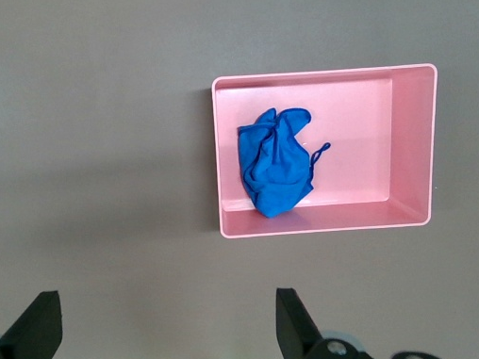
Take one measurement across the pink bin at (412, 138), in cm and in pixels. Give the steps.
Real span ≈ 32.8 cm
Edge pixels: (216, 158), (432, 144)
Span in pixels = √((432 − 216)² + (158 − 144)²) = 216 px
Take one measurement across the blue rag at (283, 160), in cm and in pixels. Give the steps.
Real span ≈ 15.4 cm
Edge pixels: (257, 118), (305, 196)
Span in pixels = √((305 − 257)² + (196 − 118)²) = 92 px
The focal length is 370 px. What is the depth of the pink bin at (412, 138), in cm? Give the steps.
Distance = focal length × real span / span in pixels = 370 × 32.8 / 216 = 56.2 cm
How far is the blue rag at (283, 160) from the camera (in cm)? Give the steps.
Distance = focal length × real span / span in pixels = 370 × 15.4 / 92 = 61.9 cm
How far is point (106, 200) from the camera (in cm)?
64.3
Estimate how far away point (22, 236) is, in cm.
65.6
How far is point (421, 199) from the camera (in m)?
0.558
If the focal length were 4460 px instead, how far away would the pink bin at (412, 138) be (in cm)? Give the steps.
Distance = focal length × real span / span in pixels = 4460 × 32.8 / 216 = 677.3 cm
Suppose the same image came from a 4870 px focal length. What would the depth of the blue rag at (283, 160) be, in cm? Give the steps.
Distance = focal length × real span / span in pixels = 4870 × 15.4 / 92 = 815.2 cm
